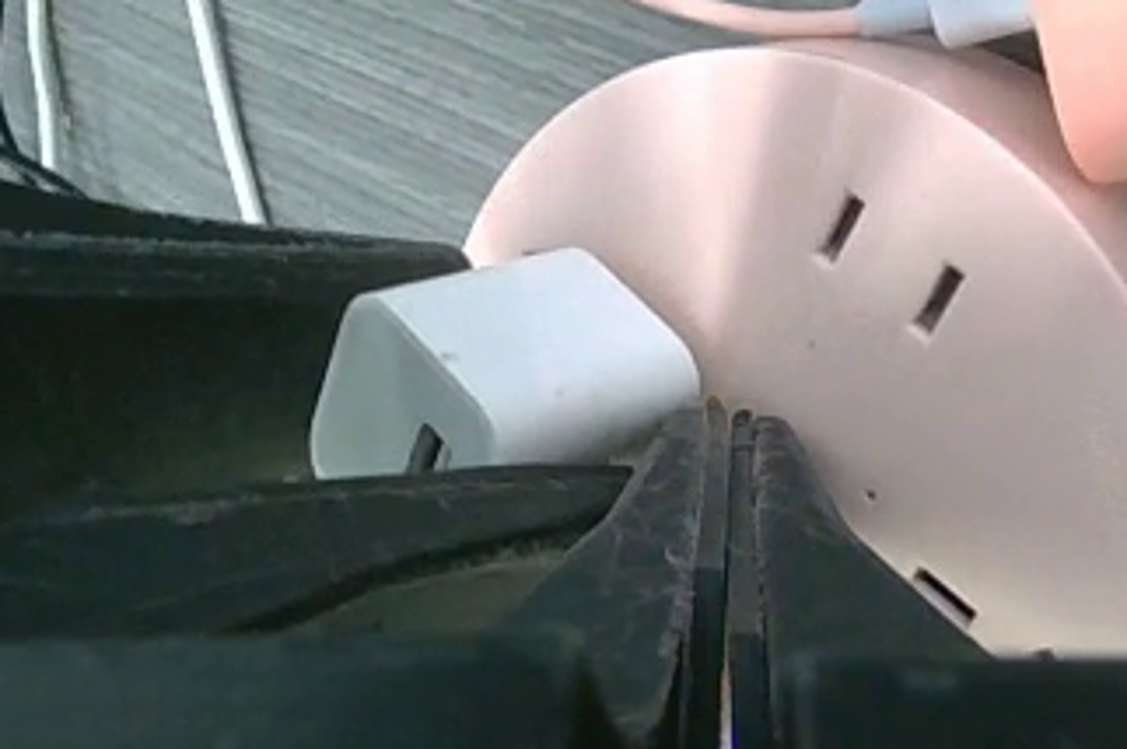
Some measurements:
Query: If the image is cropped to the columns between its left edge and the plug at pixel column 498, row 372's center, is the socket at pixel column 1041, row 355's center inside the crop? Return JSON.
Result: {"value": "no"}
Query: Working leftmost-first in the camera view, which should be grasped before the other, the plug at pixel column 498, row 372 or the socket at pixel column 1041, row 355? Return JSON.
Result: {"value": "the plug"}
